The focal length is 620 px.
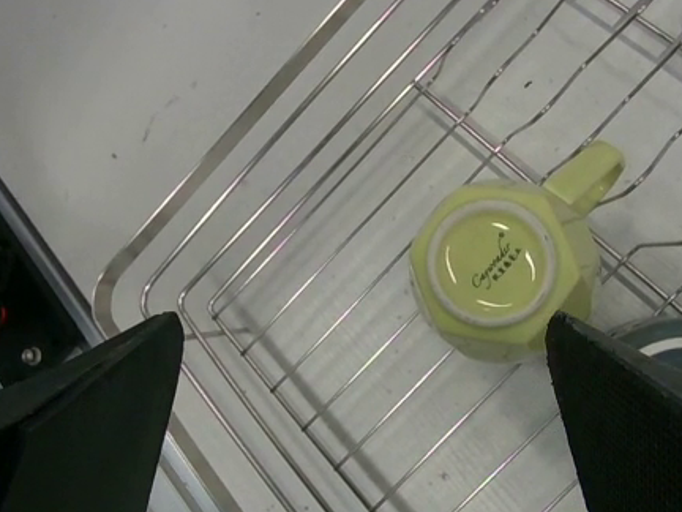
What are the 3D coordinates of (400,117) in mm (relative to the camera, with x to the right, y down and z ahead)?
(39, -91, 404)

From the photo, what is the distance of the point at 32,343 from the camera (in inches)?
18.19

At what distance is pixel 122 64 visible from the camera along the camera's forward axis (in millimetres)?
496

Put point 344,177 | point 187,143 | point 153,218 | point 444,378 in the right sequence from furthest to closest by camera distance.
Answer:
point 187,143, point 344,177, point 444,378, point 153,218

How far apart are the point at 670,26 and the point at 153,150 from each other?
360mm

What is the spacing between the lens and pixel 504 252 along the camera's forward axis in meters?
0.23

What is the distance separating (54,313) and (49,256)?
52 millimetres

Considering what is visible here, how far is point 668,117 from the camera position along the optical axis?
1.131 ft

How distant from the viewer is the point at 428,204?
0.39 metres

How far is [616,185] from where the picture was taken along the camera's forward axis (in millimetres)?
351

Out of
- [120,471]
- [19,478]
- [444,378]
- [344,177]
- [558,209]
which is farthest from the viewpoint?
[344,177]

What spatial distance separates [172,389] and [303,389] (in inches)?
10.15

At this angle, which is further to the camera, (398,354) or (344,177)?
(344,177)

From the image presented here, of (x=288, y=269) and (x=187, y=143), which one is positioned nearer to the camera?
(x=288, y=269)

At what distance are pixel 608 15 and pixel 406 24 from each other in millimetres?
129

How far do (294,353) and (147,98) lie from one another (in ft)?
0.76

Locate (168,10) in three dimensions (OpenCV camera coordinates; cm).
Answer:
(-13.7, -19.5, 48.8)

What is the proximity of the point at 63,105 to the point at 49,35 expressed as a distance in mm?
71

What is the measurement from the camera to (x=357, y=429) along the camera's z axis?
1.252 feet

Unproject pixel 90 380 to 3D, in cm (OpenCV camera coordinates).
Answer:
(-4.1, 2.0, 10.4)

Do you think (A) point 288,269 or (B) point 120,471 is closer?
(B) point 120,471

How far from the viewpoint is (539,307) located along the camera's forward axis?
22.2 centimetres

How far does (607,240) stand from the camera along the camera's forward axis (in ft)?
1.14
